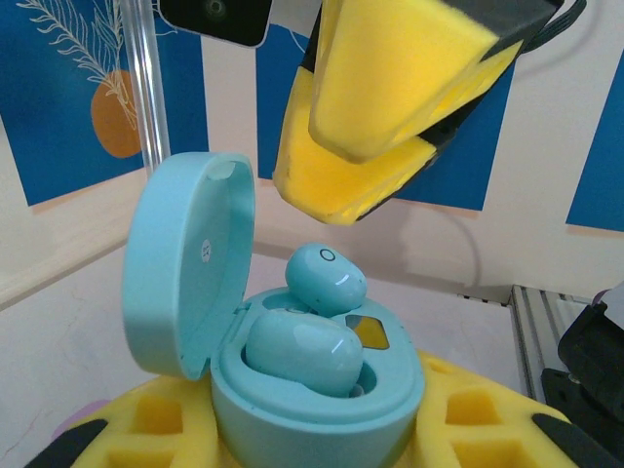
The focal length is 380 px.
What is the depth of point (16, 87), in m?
0.550
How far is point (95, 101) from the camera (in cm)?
67.3
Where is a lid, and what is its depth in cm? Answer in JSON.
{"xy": [166, 280], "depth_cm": 6.3}
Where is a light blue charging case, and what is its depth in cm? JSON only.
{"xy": [176, 226], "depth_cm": 6.5}
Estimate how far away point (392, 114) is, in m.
0.078
